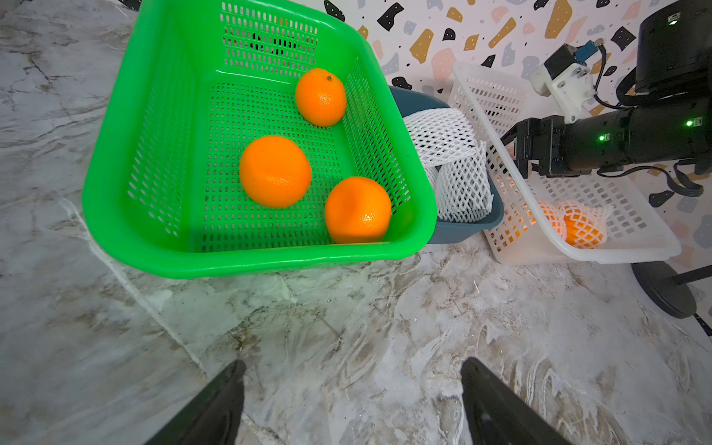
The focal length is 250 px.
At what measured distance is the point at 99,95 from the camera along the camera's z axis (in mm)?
297

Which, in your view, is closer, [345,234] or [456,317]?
[345,234]

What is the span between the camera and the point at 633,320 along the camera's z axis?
0.40m

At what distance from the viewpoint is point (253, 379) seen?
211 millimetres

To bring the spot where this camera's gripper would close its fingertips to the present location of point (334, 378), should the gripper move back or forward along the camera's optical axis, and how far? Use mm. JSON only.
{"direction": "forward", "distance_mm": 134}

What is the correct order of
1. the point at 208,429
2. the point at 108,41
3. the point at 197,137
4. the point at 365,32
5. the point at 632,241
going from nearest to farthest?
the point at 208,429 → the point at 197,137 → the point at 108,41 → the point at 632,241 → the point at 365,32

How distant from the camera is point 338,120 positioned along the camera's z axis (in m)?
0.36

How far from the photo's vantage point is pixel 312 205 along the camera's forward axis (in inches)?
12.09

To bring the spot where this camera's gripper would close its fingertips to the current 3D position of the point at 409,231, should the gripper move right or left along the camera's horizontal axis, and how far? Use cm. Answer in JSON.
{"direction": "right", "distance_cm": 5.1}

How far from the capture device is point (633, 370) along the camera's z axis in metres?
0.34

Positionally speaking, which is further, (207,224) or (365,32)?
(365,32)

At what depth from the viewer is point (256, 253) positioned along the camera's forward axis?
167mm

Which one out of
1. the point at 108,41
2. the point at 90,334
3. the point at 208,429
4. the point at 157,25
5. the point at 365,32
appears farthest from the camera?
the point at 365,32

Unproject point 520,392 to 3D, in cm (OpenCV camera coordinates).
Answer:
(18.7, 16.8, 27.7)

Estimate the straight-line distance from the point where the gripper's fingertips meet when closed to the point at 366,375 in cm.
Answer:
16.4

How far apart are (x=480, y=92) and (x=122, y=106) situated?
0.51 meters

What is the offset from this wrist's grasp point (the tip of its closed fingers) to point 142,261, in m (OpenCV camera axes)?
(-0.125, -0.033, 0.054)

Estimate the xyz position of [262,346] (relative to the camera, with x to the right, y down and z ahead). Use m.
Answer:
(-0.080, 0.096, 0.224)

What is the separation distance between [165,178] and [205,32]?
22.0 centimetres

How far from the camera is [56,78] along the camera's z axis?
0.29 meters

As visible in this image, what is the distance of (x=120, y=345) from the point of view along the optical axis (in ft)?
0.64

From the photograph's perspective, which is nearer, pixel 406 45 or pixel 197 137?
pixel 197 137

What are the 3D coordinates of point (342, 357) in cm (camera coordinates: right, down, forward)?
(-0.9, 11.3, 24.0)

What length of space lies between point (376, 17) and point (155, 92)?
0.38 meters

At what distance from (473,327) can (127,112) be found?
38.8 cm

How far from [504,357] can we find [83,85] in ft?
1.90

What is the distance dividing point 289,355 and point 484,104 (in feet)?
1.69
